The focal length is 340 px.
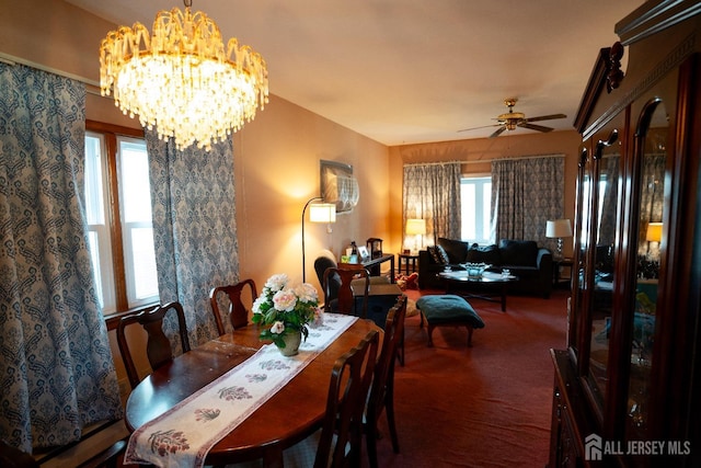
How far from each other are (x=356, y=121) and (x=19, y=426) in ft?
15.0

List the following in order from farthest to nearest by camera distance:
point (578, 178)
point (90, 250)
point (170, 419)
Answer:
point (90, 250) → point (578, 178) → point (170, 419)

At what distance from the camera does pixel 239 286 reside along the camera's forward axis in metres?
2.43

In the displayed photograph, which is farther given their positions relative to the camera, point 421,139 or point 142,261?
point 421,139

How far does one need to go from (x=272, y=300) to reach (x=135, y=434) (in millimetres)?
746

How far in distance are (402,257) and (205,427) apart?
19.1 ft

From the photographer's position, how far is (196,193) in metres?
2.77

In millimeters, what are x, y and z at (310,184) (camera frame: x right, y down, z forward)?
(-527, -649, 4422)

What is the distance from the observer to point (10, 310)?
5.70 ft

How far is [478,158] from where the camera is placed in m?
6.39

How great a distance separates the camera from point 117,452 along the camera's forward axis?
1115 millimetres

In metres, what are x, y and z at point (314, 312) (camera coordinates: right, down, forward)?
(-0.19, 0.42, 1.78)

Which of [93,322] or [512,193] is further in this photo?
[512,193]

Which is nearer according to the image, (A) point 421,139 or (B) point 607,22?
(B) point 607,22

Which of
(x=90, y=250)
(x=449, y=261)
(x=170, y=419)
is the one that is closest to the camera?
(x=170, y=419)

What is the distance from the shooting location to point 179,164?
8.59 ft

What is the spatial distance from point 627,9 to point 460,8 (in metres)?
1.06

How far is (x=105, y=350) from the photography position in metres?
2.12

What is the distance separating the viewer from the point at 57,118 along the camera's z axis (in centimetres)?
194

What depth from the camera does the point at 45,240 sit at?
6.21ft

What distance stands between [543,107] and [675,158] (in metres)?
4.47

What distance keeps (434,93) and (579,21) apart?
159 cm

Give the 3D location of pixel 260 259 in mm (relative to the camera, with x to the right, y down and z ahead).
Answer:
(-969, 270, 3602)
